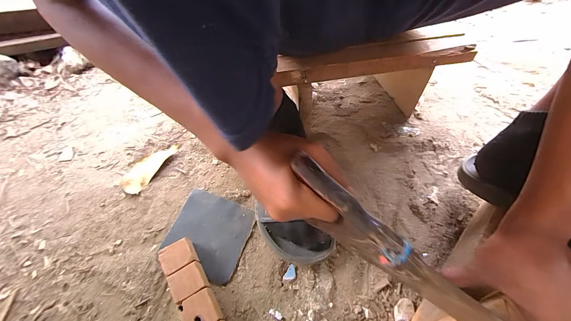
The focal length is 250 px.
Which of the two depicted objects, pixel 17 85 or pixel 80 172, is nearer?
pixel 80 172

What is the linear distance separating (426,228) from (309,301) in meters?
0.202

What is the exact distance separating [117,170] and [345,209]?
39.9 centimetres

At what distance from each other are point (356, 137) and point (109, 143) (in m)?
0.455

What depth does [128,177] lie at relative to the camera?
402 millimetres

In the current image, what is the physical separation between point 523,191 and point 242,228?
0.332 metres

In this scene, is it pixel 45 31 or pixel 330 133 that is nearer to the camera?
pixel 330 133

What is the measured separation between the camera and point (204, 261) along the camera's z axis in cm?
34.5

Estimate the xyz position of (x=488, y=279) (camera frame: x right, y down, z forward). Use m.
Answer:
(0.208, 0.122, 0.252)

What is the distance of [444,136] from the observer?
18.26 inches

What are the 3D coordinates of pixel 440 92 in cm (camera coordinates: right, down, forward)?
(34.0, -15.0, 54.0)

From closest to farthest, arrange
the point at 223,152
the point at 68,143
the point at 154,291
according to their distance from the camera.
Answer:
the point at 223,152
the point at 154,291
the point at 68,143

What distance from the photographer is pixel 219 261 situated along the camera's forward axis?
34.5 cm

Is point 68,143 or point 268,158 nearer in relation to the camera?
point 268,158

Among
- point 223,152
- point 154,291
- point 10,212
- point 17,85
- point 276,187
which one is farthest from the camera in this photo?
point 17,85

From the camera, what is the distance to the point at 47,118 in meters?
0.496

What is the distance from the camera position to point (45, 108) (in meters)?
0.514

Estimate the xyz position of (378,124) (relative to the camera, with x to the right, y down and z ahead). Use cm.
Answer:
(17.8, -6.9, 47.2)

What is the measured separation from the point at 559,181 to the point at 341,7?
25.6 cm

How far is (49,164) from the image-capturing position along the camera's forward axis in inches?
16.83

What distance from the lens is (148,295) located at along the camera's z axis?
32.2 centimetres

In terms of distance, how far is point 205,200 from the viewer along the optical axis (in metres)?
0.390

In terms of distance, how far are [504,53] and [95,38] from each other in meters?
1.028
